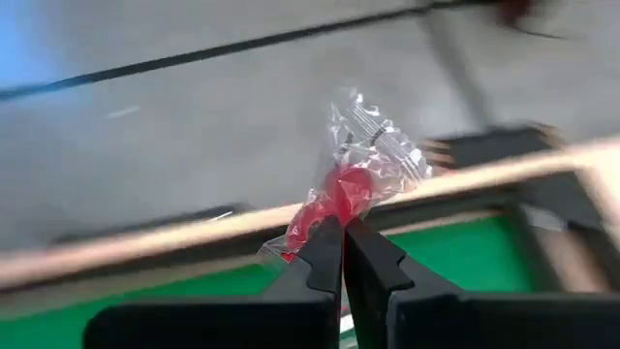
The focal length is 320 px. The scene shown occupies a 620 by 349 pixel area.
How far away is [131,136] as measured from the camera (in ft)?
4.80

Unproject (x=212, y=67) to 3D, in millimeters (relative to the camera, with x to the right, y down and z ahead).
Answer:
(-529, -550, 1598)

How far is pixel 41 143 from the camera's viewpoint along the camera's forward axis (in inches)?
59.28

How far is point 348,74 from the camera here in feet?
4.86

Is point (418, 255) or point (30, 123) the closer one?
point (418, 255)

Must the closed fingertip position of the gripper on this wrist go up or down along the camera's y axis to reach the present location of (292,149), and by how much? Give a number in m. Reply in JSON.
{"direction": "up", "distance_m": 0.126}

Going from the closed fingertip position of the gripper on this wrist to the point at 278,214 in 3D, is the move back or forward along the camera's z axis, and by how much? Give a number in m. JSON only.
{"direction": "forward", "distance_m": 0.189}

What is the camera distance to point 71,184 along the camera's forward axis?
1384 millimetres

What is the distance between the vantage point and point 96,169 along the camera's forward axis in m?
1.41

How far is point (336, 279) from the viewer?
2.53 inches

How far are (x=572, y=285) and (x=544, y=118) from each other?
1.30 metres

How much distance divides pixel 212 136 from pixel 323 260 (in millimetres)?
1431

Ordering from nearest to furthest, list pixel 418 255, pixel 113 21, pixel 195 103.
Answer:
pixel 418 255 < pixel 195 103 < pixel 113 21

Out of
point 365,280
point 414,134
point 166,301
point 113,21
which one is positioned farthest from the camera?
point 113,21

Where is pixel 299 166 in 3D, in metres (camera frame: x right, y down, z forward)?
(-0.067, -0.036, 1.297)

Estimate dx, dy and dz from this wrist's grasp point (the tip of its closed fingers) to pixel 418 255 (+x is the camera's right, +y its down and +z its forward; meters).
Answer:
(0.079, 0.052, 0.166)

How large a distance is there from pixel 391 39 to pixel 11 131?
195.9 centimetres

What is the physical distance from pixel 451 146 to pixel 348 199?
1207mm

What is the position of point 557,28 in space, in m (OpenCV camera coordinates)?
(1.139, -0.691, 1.466)

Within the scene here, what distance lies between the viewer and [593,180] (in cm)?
27.0

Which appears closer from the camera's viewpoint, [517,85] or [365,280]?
[365,280]

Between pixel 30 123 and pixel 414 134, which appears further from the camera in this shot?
pixel 30 123

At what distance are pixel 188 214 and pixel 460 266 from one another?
3.875 ft

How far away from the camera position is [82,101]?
1.59 metres

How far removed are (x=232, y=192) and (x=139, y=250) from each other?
1.00 metres

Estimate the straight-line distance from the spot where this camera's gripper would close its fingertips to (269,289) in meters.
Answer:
0.05

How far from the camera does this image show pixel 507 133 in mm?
1188
